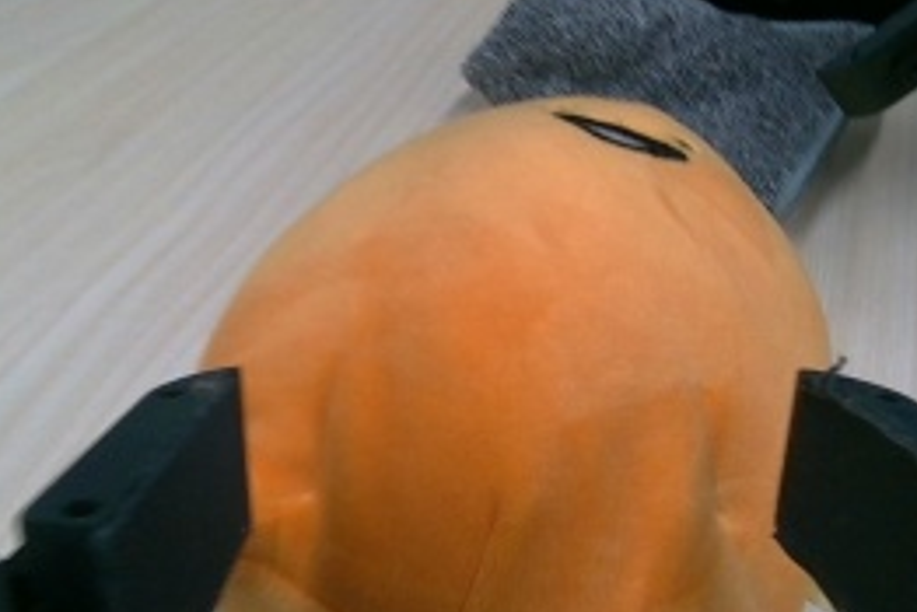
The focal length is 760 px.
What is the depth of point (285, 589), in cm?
10.4
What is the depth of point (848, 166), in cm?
32.2
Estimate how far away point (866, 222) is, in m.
0.297
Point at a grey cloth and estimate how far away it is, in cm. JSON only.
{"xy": [603, 36], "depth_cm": 30.0}
